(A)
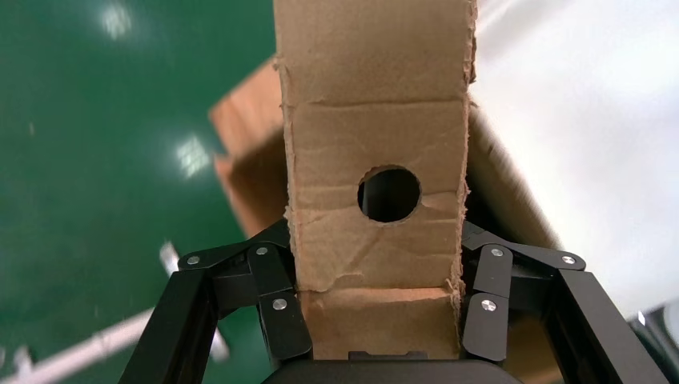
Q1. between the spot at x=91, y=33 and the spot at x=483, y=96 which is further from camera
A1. The spot at x=91, y=33 lies farther out.

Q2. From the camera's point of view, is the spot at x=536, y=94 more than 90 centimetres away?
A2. No.

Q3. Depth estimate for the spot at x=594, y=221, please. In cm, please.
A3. 47.6 centimetres from the camera.

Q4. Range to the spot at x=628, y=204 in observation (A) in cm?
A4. That's 46.7 centimetres.

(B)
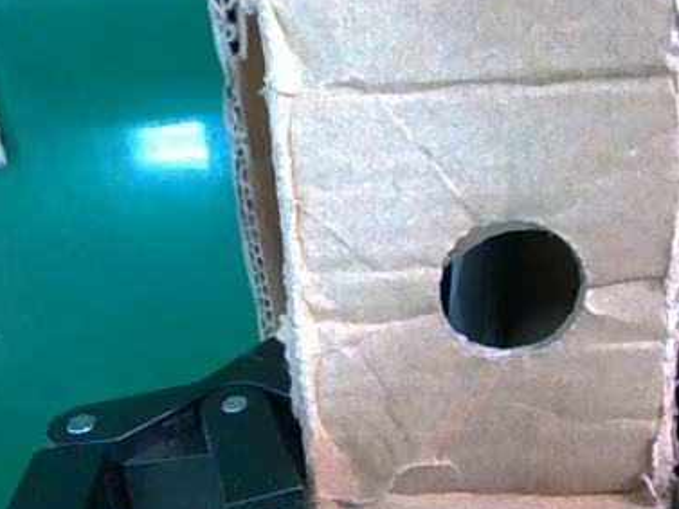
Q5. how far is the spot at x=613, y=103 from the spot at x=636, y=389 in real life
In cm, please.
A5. Estimated: 3.9 centimetres.

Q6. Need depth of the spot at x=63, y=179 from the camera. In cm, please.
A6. I'd say 144.9 centimetres.

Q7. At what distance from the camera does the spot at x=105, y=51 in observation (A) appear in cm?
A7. The camera is 72.9 centimetres from the spot at x=105, y=51 in observation (A).

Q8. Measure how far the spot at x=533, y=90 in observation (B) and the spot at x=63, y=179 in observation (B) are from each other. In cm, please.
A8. Best guess: 145.1 centimetres.

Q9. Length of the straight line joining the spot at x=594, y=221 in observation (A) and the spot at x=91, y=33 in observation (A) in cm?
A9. About 99.1 centimetres apart.

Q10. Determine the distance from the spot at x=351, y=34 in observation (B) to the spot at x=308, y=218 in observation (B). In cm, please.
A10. Roughly 2.4 centimetres in a straight line.

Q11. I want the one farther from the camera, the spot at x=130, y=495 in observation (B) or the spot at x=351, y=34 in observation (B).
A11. The spot at x=130, y=495 in observation (B).

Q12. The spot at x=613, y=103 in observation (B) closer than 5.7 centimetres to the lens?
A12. No.

